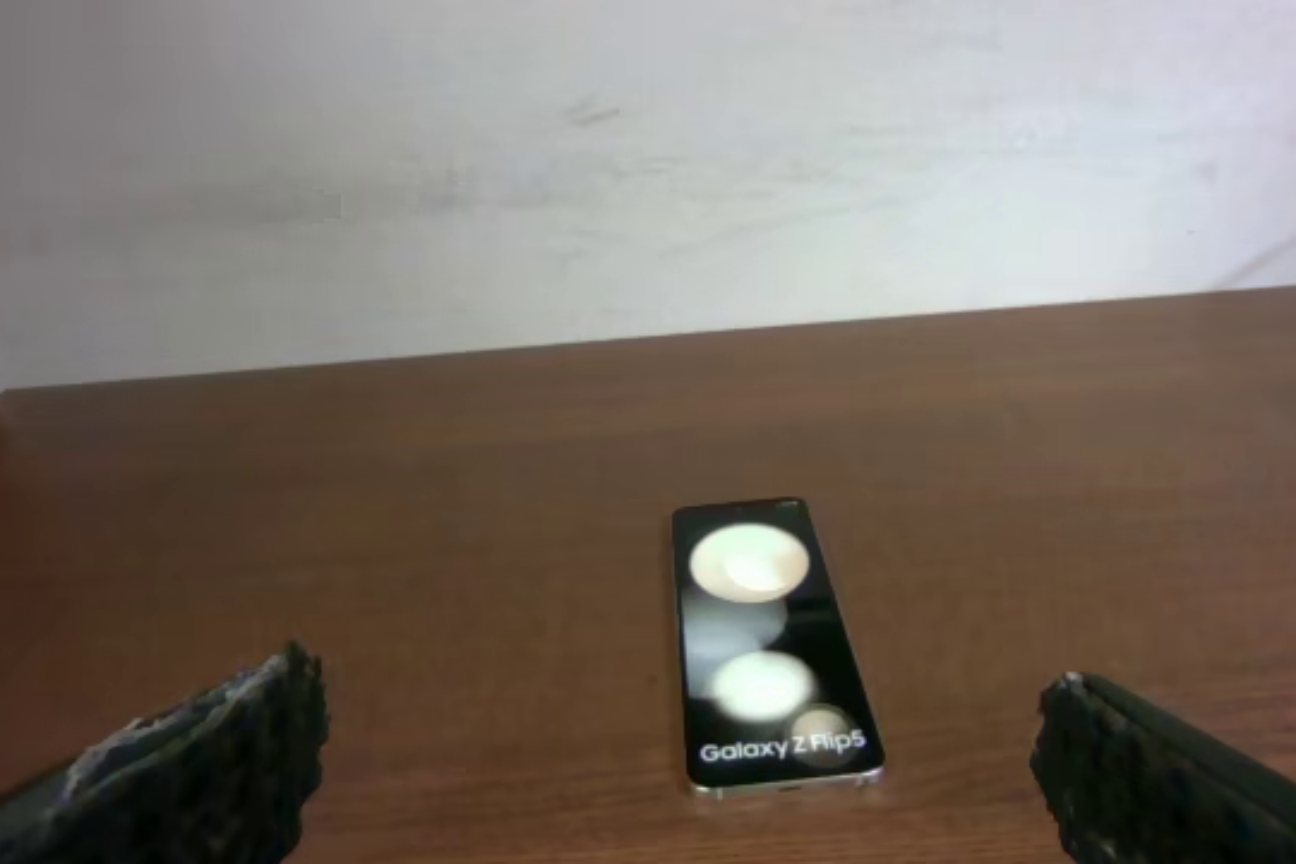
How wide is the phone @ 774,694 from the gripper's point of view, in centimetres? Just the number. 7.0
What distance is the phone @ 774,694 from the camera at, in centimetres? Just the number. 30.3
